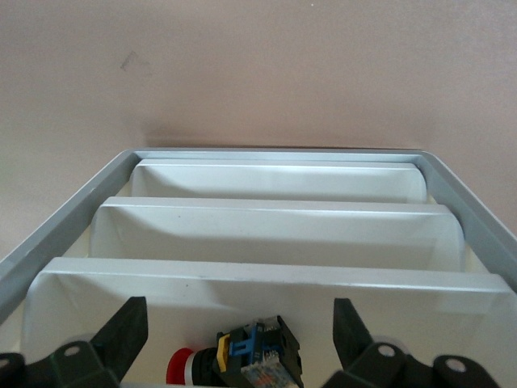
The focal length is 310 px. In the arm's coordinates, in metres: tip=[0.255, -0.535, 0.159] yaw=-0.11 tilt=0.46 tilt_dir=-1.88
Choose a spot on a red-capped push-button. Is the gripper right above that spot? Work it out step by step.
Red-capped push-button: pixel (242, 360)
Spot straight below the gripper: (244, 297)
Gap right in the picture ≈ 0.000 m
Gap up in the picture ≈ -0.032 m
Picture right, in the arm's axes = (cos(yaw), sin(yaw)) = (cos(-0.11), sin(-0.11)) = (0.994, -0.110)
Picture up, in the arm's axes = (-sin(yaw), cos(yaw)) = (0.110, 0.994)
Move = gap right × picture right + gap up × picture up = 0.000 × (0.994, -0.110) + (-0.032) × (0.110, 0.994) = (-0.004, -0.032) m
Goal = tip + move = (0.255, -0.535) + (-0.004, -0.032) = (0.251, -0.567) m
Length of the move = √((-0.004)² + (-0.032)²) = 0.032 m
Lined up (within 0.02 m)? 0.032 ≥ 0.02, so no
